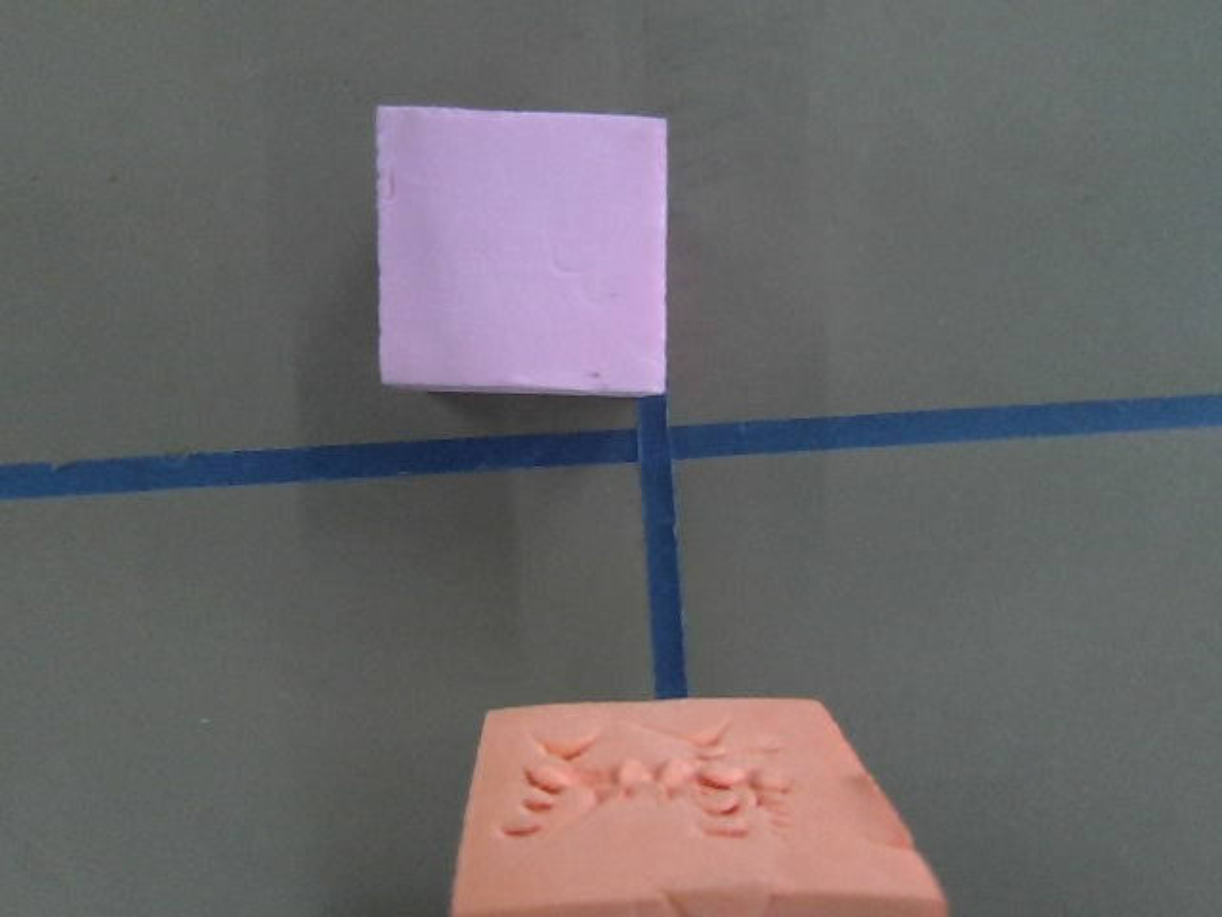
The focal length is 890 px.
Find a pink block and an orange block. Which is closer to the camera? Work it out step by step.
Pink block: at (520, 218), depth ≈ 19.1 cm
Orange block: at (655, 807), depth ≈ 13.1 cm
Comparison: 13.1 < 19.1
Answer: orange block
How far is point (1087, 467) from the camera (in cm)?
26.5
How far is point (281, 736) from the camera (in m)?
0.25
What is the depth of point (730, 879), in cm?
11.7
